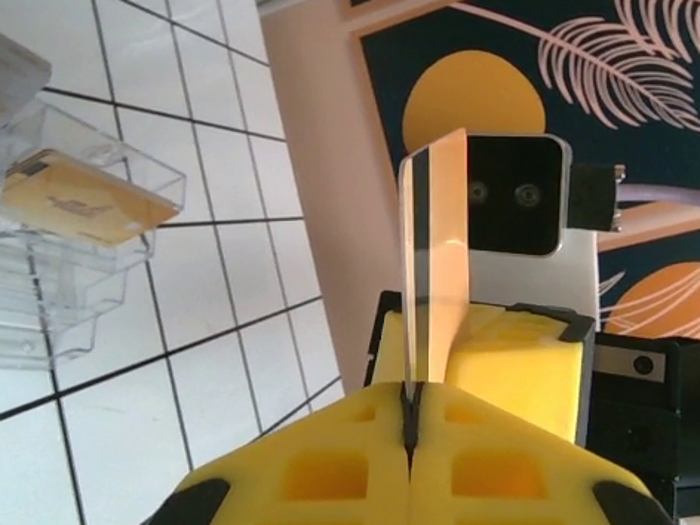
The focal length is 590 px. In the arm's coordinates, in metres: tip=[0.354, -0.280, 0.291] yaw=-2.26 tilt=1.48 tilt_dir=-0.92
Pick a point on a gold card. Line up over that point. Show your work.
Gold card: at (71, 197)
Going straight down, the gripper lands: left of the picture
Offset right in the picture ≈ 0.035 m
Offset up in the picture ≈ 0.174 m
Picture right, in the arm's axes = (cos(yaw), sin(yaw)) = (cos(-2.26), sin(-2.26)) = (-0.636, -0.772)
Picture up, in the arm's axes = (-sin(yaw), cos(yaw)) = (0.772, -0.636)
Move = offset right × picture right + offset up × picture up = 0.035 × (-0.636, -0.772) + 0.174 × (0.772, -0.636) = (0.112, -0.138) m
New position = tip + move = (0.354, -0.280) + (0.112, -0.138) = (0.466, -0.418) m
Length of the move = √(0.112² + (-0.138)²) = 0.178 m
Lined up already (within 0.02 m)? 0.178 ≥ 0.02, so no
